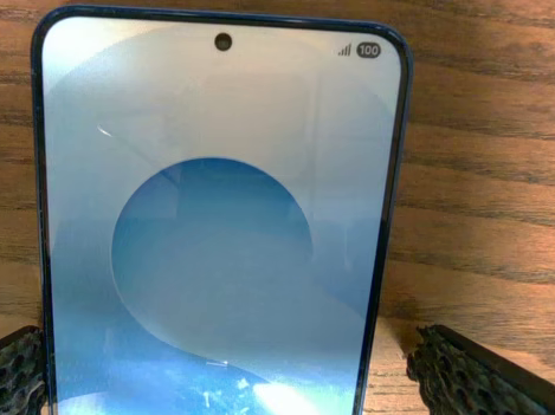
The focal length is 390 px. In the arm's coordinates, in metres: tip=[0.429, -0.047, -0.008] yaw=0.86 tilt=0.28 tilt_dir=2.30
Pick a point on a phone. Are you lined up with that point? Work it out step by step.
Phone: at (219, 117)
Spot straight below the gripper: (225, 349)
Gap right in the picture ≈ -0.002 m
Gap up in the picture ≈ 0.055 m
Picture right, in the arm's axes = (cos(yaw), sin(yaw)) = (cos(0.86), sin(0.86)) = (0.652, 0.758)
Picture up, in the arm's axes = (-sin(yaw), cos(yaw)) = (-0.758, 0.652)
Move = gap right * picture right + gap up * picture up = -0.002 * (0.652, 0.758) + 0.055 * (-0.758, 0.652) = (-0.043, 0.034) m
Target = tip + move = (0.429, -0.047) + (-0.043, 0.034) = (0.386, -0.013) m
Length of the move = sqrt((-0.043)^2 + 0.034^2) = 0.055 m
Lined up (within 0.02 m)? 0.055 >= 0.02, so no
